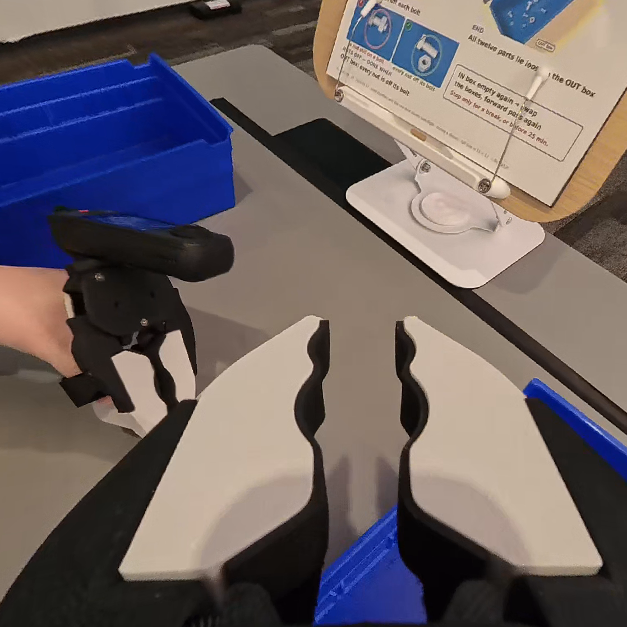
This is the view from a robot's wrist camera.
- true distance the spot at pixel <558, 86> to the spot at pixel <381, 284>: 244 millimeters
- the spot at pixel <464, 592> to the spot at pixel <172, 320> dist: 339 millimeters
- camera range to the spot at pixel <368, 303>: 487 millimeters
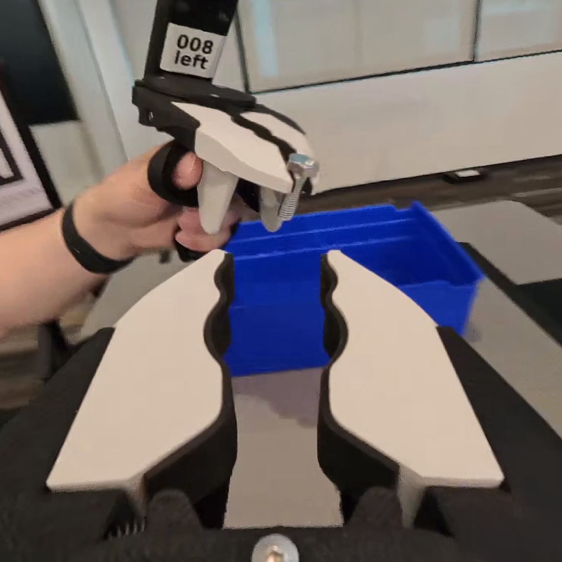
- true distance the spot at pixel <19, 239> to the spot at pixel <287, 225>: 326 millimeters
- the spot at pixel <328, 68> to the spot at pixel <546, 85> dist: 1521 millimeters
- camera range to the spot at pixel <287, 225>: 579 millimeters
